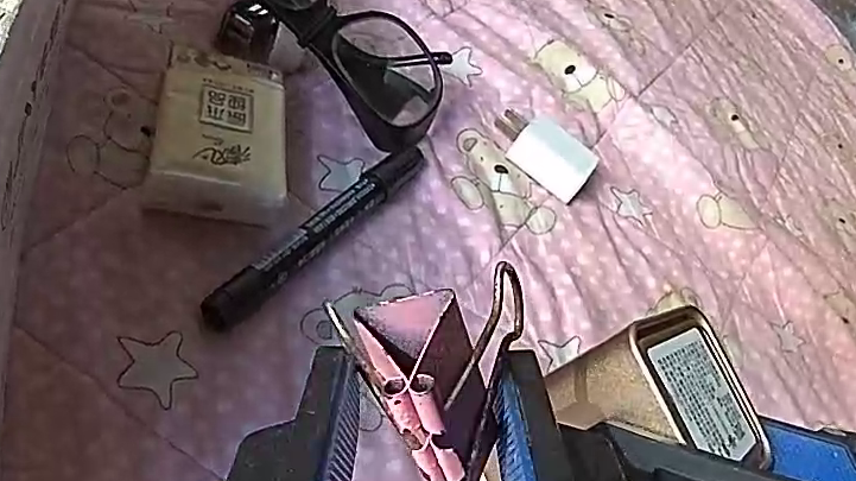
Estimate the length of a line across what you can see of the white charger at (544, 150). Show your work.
Real size ≈ 6.0 cm
Opposite edges: (500, 116), (585, 182)
Size in pixels = √((585 - 500)² + (182 - 116)²) = 108 px
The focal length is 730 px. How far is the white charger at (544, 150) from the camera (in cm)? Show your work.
Distance = focal length · real size / size in pixels = 730 · 6.0 / 108 = 40.6 cm
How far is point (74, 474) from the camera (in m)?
0.195
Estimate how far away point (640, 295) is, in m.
0.359
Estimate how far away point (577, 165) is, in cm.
37.6
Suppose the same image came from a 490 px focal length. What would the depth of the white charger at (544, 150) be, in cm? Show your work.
Distance = focal length · real size / size in pixels = 490 · 6.0 / 108 = 27.2 cm
